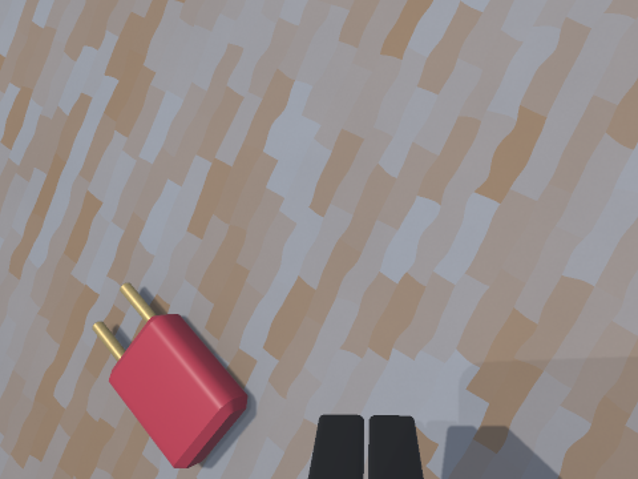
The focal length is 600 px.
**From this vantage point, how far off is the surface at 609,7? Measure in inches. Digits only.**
6.2

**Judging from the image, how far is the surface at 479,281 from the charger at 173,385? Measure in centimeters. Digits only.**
10.4

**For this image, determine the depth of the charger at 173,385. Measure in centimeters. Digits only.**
19.9

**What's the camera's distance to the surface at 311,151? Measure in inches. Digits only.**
7.8

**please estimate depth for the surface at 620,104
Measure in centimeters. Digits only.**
15.6

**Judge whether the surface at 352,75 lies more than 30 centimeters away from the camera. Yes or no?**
No.

